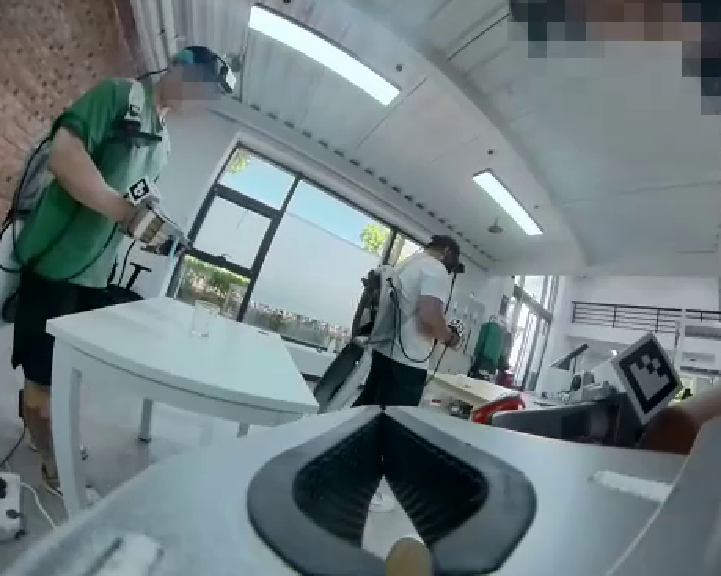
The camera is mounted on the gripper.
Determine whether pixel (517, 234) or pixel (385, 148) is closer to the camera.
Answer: Pixel (385, 148)
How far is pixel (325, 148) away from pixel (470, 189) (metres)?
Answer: 1.87 metres
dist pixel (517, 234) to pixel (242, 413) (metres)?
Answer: 3.88 metres
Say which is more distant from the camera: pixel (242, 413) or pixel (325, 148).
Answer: Pixel (325, 148)
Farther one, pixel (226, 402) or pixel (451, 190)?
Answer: Pixel (451, 190)
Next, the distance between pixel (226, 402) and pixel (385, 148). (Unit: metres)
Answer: 2.79 metres
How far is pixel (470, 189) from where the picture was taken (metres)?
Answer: 2.59 metres
